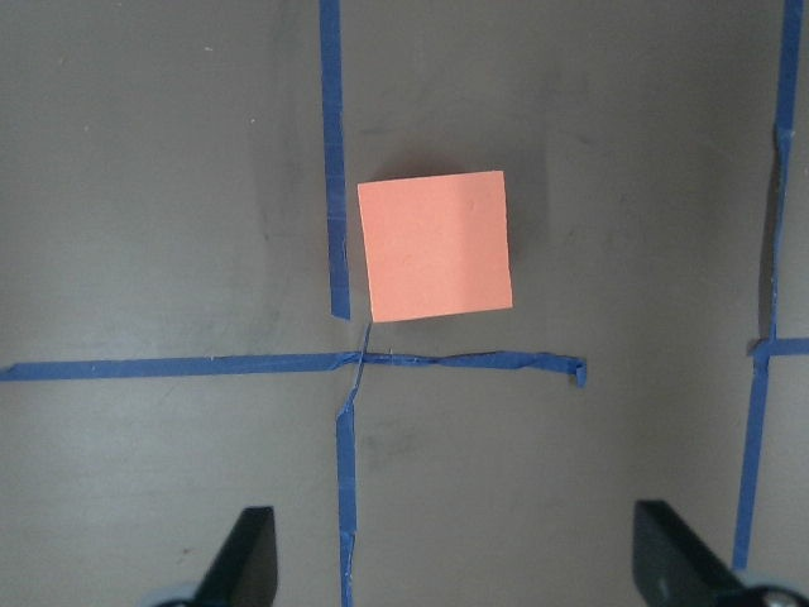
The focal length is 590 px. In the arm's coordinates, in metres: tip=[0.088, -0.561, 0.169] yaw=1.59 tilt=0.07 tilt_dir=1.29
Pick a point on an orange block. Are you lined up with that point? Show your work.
Orange block: pixel (434, 230)
Spot straight below the gripper: (412, 375)
Error right in the image ≈ 0.006 m
Error up in the image ≈ 0.077 m
Image right, in the arm's axes = (cos(yaw), sin(yaw)) = (cos(1.59), sin(1.59)) = (-0.019, 1.000)
Image up, in the arm's axes = (-sin(yaw), cos(yaw)) = (-1.000, -0.019)
Move = error right × image right + error up × image up = 0.006 × (-0.019, 1.000) + 0.077 × (-1.000, -0.019) = (-0.077, 0.005) m
Goal = tip + move = (0.088, -0.561) + (-0.077, 0.005) = (0.011, -0.556) m
Distance to move = √((-0.077)² + 0.005²) = 0.077 m
Lined up (within 0.02 m)? 0.077 ≥ 0.02, so no
